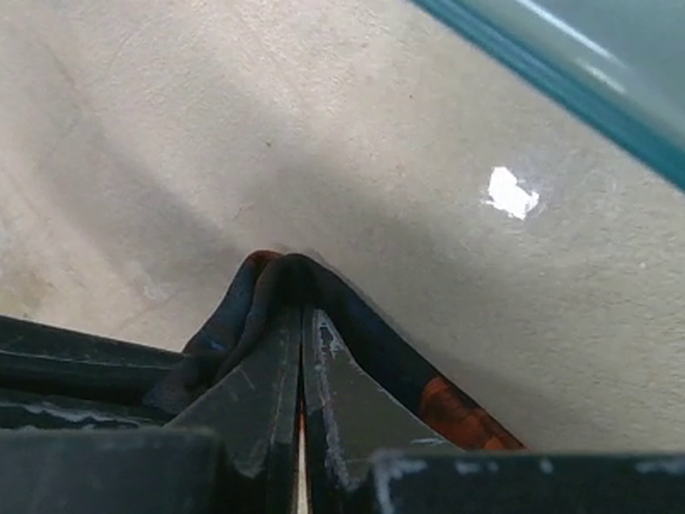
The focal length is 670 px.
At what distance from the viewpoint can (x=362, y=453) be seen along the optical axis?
73mm

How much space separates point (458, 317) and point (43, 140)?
14.1cm

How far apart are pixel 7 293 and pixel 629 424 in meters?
0.20

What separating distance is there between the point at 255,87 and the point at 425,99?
0.142ft

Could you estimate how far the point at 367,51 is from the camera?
0.14 meters

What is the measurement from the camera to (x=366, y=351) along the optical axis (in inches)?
5.71

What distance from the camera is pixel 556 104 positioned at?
12.1 centimetres

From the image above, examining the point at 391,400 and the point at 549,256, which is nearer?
the point at 391,400

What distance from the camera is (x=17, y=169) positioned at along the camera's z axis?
0.21m

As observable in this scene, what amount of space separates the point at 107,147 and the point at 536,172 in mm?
120

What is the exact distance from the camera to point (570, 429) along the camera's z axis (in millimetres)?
130

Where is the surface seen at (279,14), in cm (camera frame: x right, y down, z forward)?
(-1.4, -5.4, 14.8)

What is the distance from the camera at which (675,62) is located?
0.11m

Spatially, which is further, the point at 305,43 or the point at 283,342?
the point at 305,43

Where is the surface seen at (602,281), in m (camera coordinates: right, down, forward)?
(0.047, 0.004, 0.122)

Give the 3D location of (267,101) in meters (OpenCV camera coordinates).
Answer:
(-0.017, -0.036, 0.154)

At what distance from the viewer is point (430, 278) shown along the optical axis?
0.14 m

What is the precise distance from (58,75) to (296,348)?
12.8cm

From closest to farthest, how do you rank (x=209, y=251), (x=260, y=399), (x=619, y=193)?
(x=260, y=399) < (x=619, y=193) < (x=209, y=251)

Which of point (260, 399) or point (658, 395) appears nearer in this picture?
point (260, 399)

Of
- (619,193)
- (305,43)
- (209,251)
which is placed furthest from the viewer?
(209,251)

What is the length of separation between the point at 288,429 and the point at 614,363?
0.07m

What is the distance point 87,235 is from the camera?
0.20 metres
